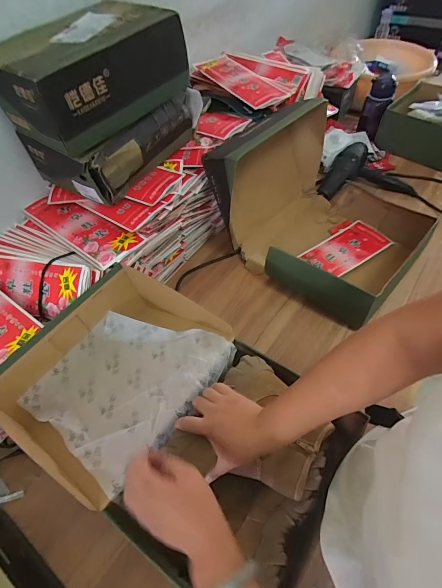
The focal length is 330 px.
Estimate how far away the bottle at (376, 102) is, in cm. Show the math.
Endpoints: (390, 72), (366, 133)
Physical span ≈ 21.4 cm
Span in the image = √((390 − 366)² + (133 − 72)²) = 66 px
Distance = focal length × physical span ÷ span in the image = 330 × 21.4 ÷ 66 = 107.0 cm
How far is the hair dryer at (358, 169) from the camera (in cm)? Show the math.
Endpoints: (318, 194), (416, 192)
Physical span ≈ 28.6 cm
Span in the image = √((416 − 318)² + (194 − 192)²) = 98 px
Distance = focal length × physical span ÷ span in the image = 330 × 28.6 ÷ 98 = 96.3 cm
